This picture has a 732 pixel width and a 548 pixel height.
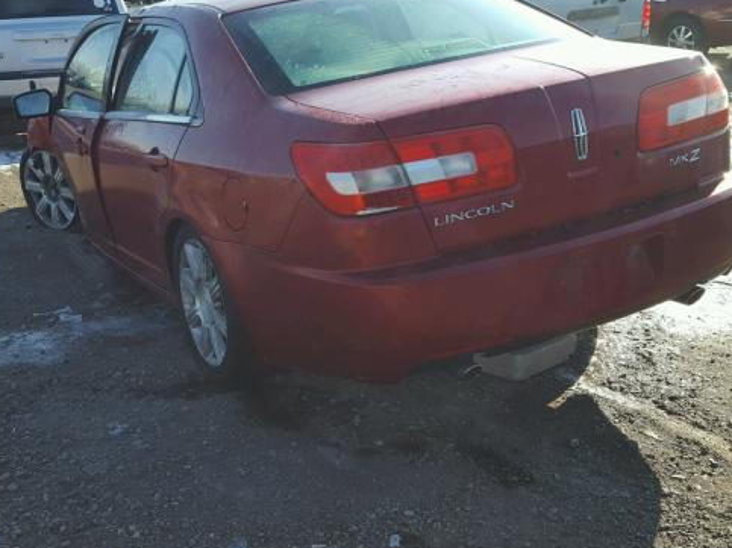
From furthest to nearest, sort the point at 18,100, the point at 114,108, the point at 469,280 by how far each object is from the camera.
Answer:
the point at 18,100 > the point at 114,108 > the point at 469,280

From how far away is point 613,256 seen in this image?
2.99 meters

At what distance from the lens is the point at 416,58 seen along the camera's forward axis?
138 inches

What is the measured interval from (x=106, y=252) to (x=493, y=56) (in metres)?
2.50

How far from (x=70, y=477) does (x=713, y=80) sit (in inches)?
107

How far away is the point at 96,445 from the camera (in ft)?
11.4

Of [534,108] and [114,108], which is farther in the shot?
[114,108]

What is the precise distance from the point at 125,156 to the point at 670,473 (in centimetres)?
268

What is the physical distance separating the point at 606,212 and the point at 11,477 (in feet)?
7.48

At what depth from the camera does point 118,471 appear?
3.29 meters

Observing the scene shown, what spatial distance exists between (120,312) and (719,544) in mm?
3208

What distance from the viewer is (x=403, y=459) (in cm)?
327

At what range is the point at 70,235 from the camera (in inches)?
255

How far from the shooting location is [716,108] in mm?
3374

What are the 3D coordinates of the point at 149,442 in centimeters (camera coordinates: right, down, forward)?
(-82, 64, 348)

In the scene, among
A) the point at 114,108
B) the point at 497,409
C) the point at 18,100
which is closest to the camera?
the point at 497,409

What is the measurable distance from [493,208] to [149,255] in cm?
197

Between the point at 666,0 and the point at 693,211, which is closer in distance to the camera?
the point at 693,211

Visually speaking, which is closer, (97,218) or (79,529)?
(79,529)

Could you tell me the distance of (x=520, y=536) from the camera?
2.82 meters

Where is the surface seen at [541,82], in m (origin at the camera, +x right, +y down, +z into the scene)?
(0.57, -0.62, 2.99)

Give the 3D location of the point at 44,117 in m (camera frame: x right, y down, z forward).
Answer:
(-2.04, -1.00, 5.75)

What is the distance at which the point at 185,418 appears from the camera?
3.66m
